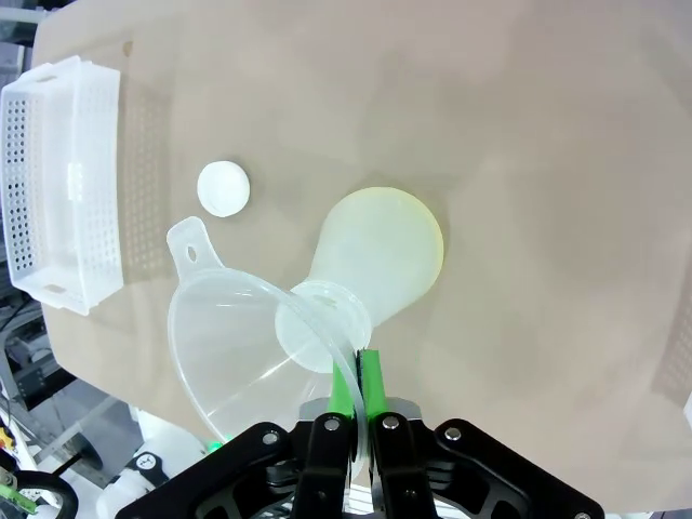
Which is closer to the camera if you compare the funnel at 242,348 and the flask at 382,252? The funnel.
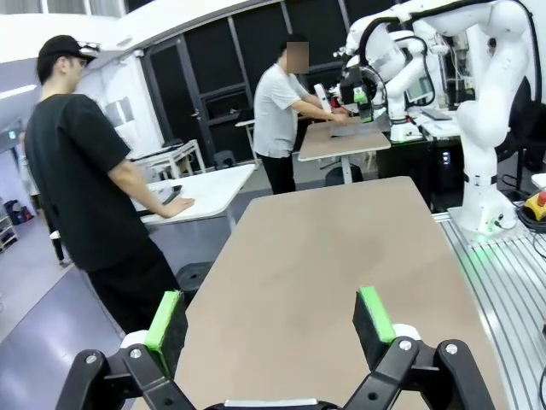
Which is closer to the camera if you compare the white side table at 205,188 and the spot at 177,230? The white side table at 205,188.
